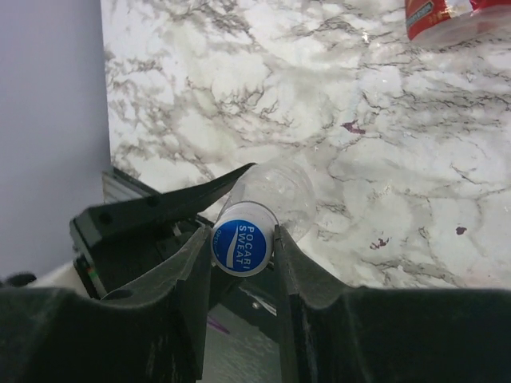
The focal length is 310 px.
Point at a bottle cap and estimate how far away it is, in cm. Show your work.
Position in the image: (242, 238)
Edge pixels: (237, 275), (249, 202)
Apparent span = sqrt((249 - 237)**2 + (275 - 202)**2) = 74 px
Real span ~ 3.4 cm
Distance from the camera = focal length * real span / apparent span = 310 * 3.4 / 74 = 14.2 cm
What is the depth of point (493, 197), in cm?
27.7
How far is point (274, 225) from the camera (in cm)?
14.7
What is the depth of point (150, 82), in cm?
53.8
